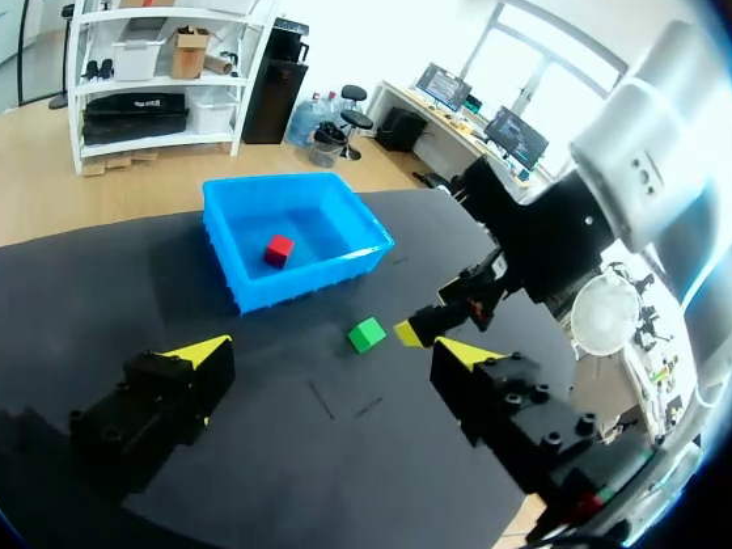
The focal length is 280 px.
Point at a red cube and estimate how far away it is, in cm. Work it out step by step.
Location: (278, 250)
Opposite edges: (271, 265), (285, 237)
Size in the image = √((285 - 271)² + (265 - 237)²) = 31 px
Real size ≈ 4.2 cm
Depth = focal length · real size / size in the image = 280 · 4.2 / 31 = 37.9 cm
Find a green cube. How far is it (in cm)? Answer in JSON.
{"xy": [366, 336], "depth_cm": 31.1}
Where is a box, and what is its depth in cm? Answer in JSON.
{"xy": [293, 287], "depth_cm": 31.5}
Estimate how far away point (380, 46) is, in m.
2.096
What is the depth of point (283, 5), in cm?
141.6
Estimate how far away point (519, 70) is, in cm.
232.0
